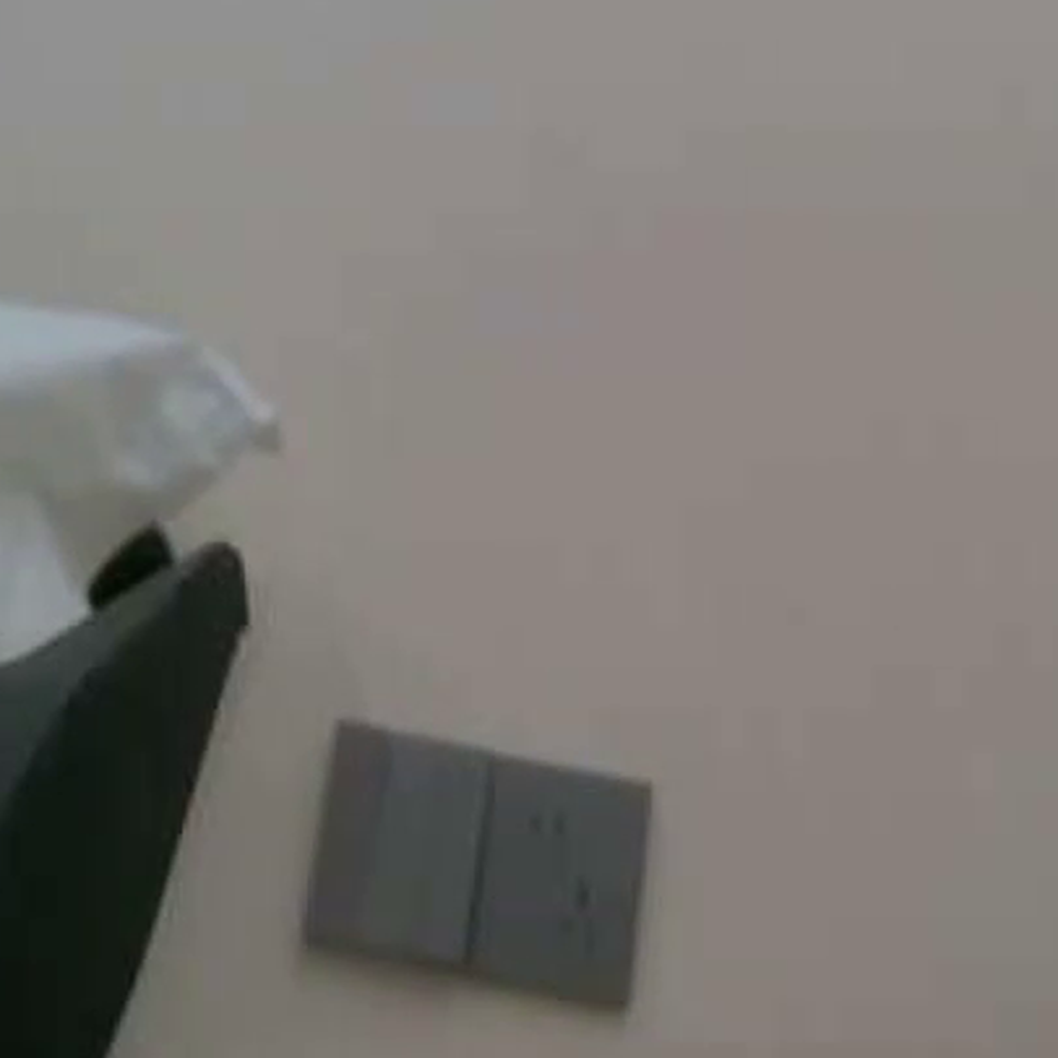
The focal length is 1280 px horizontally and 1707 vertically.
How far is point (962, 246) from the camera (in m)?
0.74
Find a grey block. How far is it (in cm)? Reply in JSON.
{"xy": [400, 845], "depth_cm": 65.4}
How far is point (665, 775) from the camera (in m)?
0.67
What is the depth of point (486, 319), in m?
0.73
